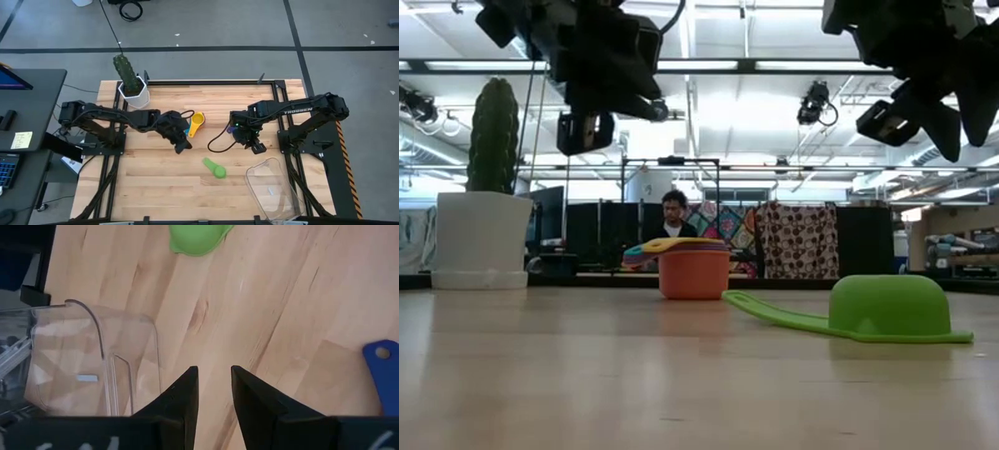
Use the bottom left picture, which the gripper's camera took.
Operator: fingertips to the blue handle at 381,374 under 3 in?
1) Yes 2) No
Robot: 2) No
